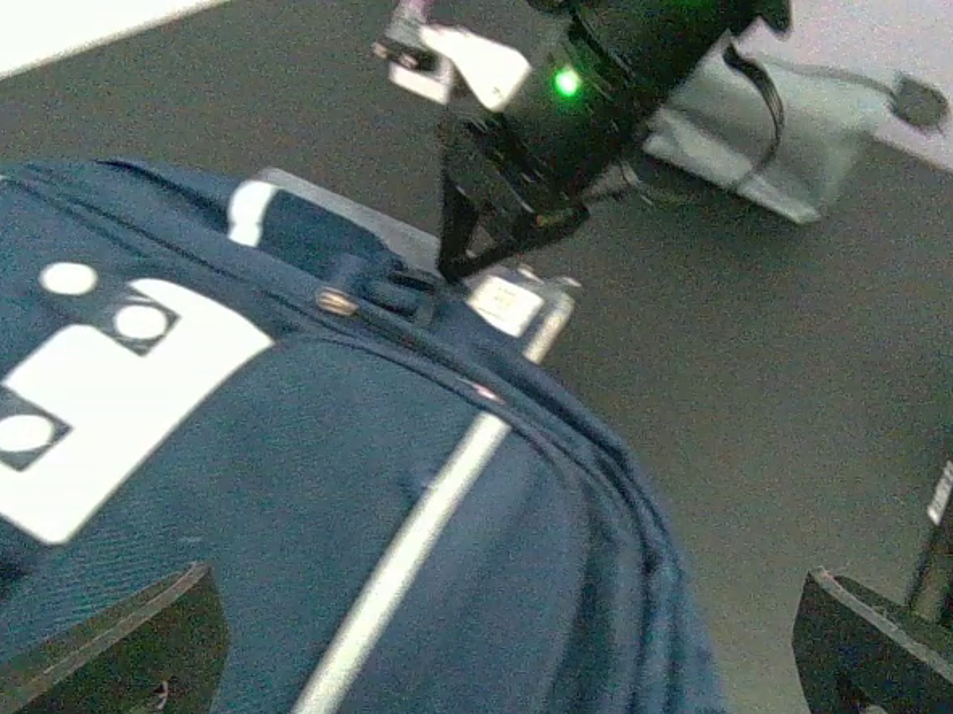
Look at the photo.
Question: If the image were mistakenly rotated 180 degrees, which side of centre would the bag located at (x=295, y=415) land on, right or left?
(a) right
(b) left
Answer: a

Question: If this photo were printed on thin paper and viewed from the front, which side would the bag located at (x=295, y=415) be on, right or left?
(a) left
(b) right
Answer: a

